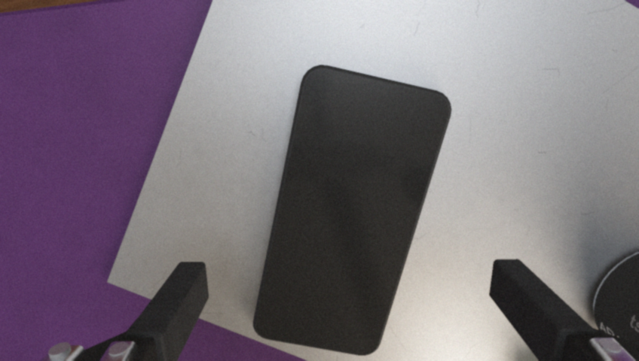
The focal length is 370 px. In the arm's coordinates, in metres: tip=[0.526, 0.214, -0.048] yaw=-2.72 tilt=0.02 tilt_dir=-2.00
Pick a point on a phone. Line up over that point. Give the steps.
Phone: pixel (347, 207)
Going straight down, the gripper lands at: (339, 228)
Error right in the image ≈ 0.004 m
Error up in the image ≈ 0.010 m
Image right, in the arm's axes = (cos(yaw), sin(yaw)) = (cos(-2.72), sin(-2.72)) = (-0.912, -0.409)
Image up, in the arm's axes = (-sin(yaw), cos(yaw)) = (0.409, -0.912)
Move = error right × image right + error up × image up = 0.004 × (-0.912, -0.409) + 0.010 × (0.409, -0.912) = (0.000, -0.011) m
Target = tip + move = (0.526, 0.214) + (0.000, -0.011) = (0.526, 0.203) m
Length of the move = √(0.000² + (-0.011)²) = 0.011 m
Lined up before the move (within 0.02 m)? 0.011 < 0.02, so yes
